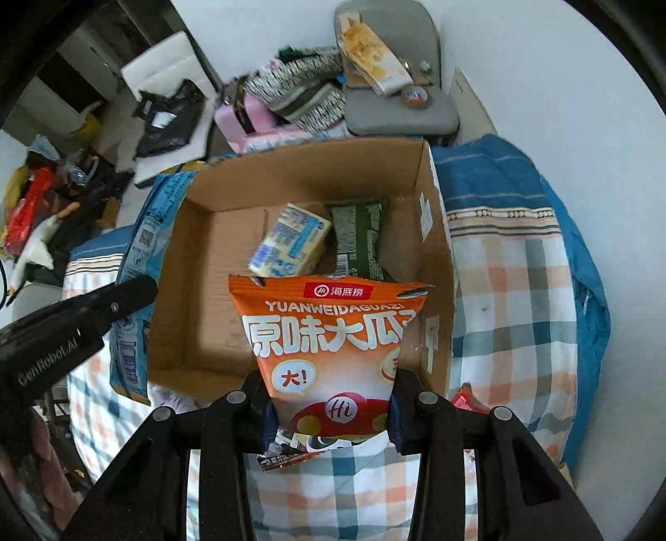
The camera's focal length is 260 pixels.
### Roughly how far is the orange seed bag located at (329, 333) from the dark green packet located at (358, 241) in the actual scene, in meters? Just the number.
0.184

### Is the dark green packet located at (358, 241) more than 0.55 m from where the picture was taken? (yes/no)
no

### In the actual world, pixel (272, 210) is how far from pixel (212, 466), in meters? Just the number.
0.331

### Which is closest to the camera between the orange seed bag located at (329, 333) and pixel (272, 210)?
orange seed bag located at (329, 333)

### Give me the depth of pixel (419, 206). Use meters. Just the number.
0.264

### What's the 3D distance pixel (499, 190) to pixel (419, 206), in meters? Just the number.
0.135

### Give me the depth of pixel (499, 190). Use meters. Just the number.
0.274

